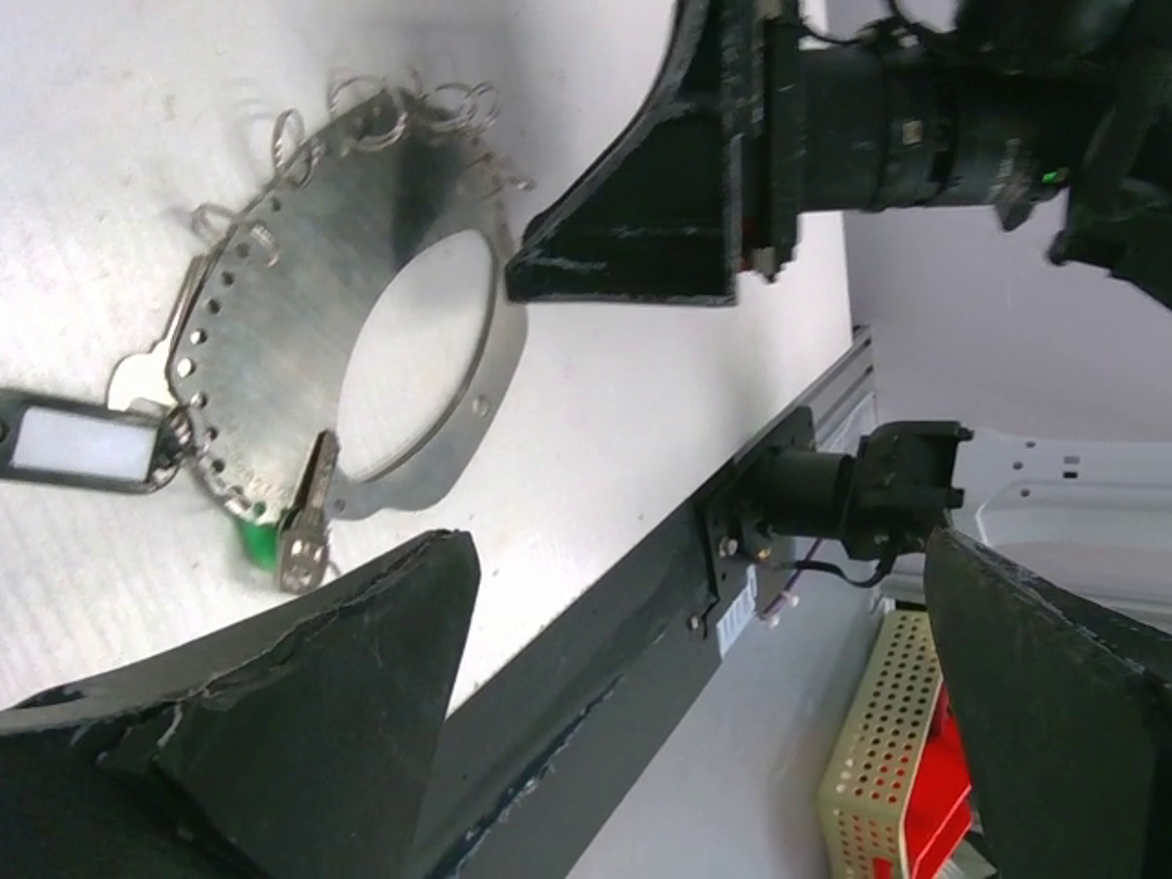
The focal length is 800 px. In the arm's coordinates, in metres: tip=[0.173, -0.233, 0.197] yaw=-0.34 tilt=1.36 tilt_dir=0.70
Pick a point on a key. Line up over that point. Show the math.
Key: pixel (301, 541)
Going straight down, the gripper lands at: (147, 546)
Gap right in the image ~ 0.041 m
Gap up in the image ~ 0.002 m
Image right, in the arm's axes = (cos(yaw), sin(yaw)) = (cos(-0.34), sin(-0.34)) = (0.943, -0.333)
Image up, in the arm's axes = (-sin(yaw), cos(yaw)) = (0.333, 0.943)
Move = gap right * image right + gap up * image up = 0.041 * (0.943, -0.333) + 0.002 * (0.333, 0.943) = (0.039, -0.012) m
Target = tip + move = (0.173, -0.233) + (0.039, -0.012) = (0.212, -0.245) m
Length of the move = sqrt(0.039**2 + (-0.012)**2) = 0.041 m
Lined up before moving (within 0.02 m)? 0.041 >= 0.02, so no
